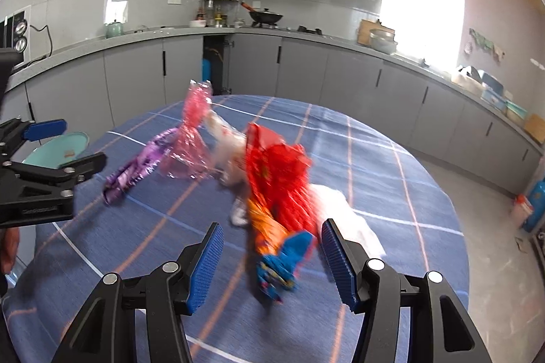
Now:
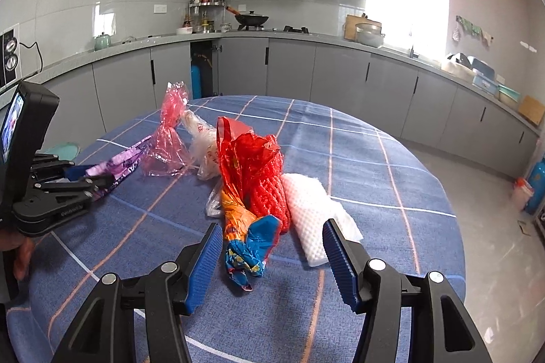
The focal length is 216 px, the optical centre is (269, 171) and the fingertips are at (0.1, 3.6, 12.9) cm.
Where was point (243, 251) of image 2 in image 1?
[278, 266]
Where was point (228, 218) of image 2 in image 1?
[258, 230]
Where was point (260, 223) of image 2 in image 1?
[295, 238]
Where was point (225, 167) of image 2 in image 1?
[253, 176]
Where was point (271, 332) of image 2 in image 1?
[300, 343]
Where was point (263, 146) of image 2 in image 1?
[296, 158]
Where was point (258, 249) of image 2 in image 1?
[293, 264]
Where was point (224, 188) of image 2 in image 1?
[251, 197]
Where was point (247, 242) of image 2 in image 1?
[281, 256]
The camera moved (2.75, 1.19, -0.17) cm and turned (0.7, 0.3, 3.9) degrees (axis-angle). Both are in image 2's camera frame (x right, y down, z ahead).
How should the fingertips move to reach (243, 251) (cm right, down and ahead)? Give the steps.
Match in image 1: (278, 266)
Lens distortion: small
With the camera's turn undone = (278, 266) rotated by (-0.7, -0.3, -3.9) degrees = (283, 268)
Shift in x = 283 − 243 = 40 px
Pixels from centre = 283 − 269 = 14 px
Depth = (focal length × move right − pixels from centre × move ahead) / shift = (216 × 2.75 − 14 × (-0.17)) / 40 = (594 − (-2.38)) / 40 = 596.38 / 40 = 14.9 cm
Right of the camera ≈ -1.9 cm
Down from the camera ≈ 5.8 cm
From the fingertips = (right, down, depth) − fingertips = (-1.9, 5.8, 14.9) − (0.1, 3.6, 12.9) = (-2.0, 2.2, 2.0) cm
Between the fingers? no
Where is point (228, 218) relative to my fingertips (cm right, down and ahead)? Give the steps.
Match in image 1: (258, 230)
Lens distortion: small
With the camera's turn undone = (258, 230) rotated by (-0.7, -0.3, -3.9) degrees = (261, 234)
Shift in x = 261 − 228 = 33 px
Pixels from centre = 261 − 269 = -8 px
Depth = (focal length × move right − pixels from centre × move ahead) / shift = (216 × 2.75 − (-8) × (-0.17)) / 33 = (594 − 1.36) / 33 = 592.64 / 33 = 18.0 cm
Right of the camera ≈ -3.5 cm
Down from the camera ≈ 4.1 cm
From the fingertips = (right, down, depth) − fingertips = (-3.5, 4.1, 18.0) − (0.1, 3.6, 12.9) = (-3.6, 0.5, 5.1) cm
Between the fingers? no
